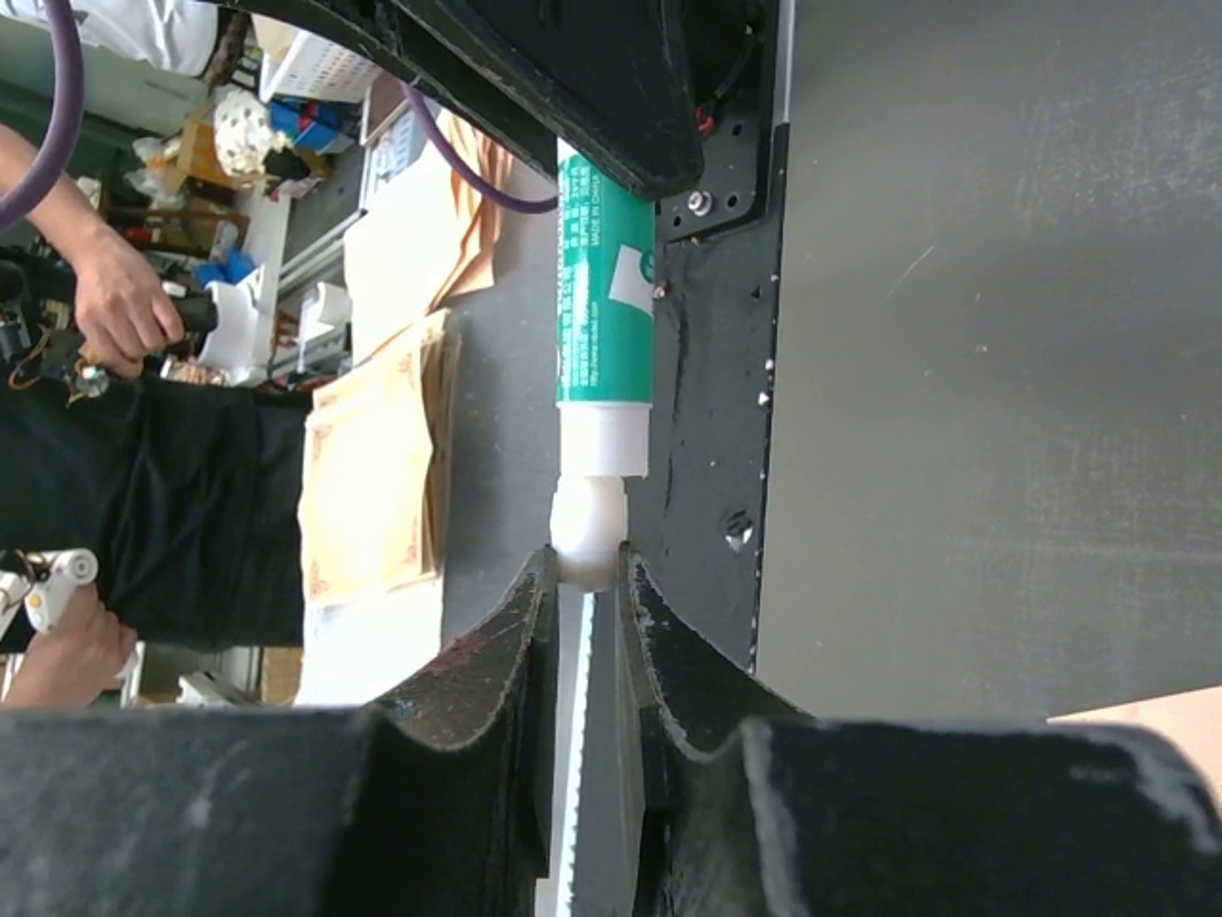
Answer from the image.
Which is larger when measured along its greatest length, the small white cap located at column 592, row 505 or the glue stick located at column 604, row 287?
The bigger one is the glue stick.
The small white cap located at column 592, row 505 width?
I'd estimate 1.4 centimetres.
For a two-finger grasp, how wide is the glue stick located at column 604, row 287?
Best guess: 1.8 centimetres.
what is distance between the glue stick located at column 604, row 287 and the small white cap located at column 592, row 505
About 4.1 centimetres.
